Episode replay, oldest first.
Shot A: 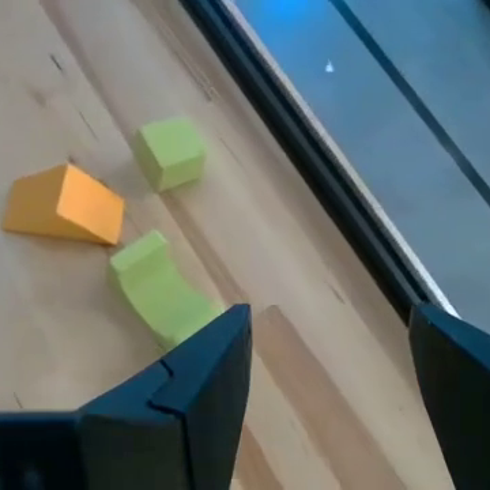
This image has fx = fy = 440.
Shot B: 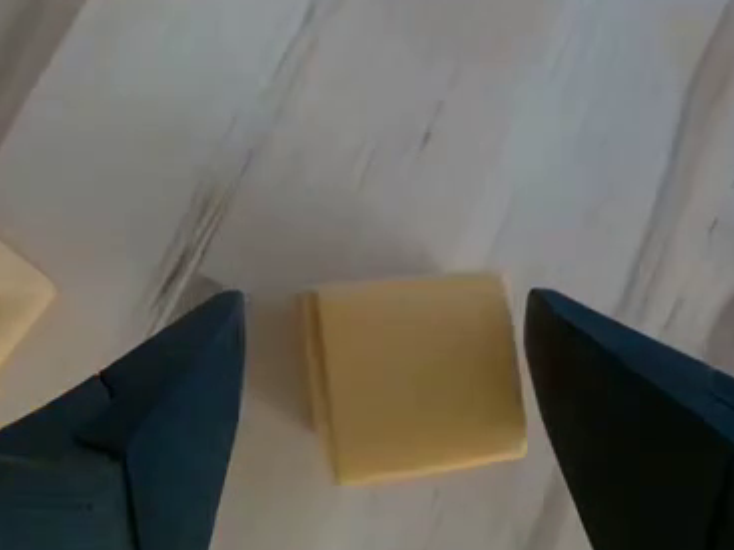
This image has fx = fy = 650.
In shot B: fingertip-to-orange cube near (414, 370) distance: 10 millimetres
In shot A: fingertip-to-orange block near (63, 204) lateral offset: 126 millimetres to the left
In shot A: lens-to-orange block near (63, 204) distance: 218 millimetres
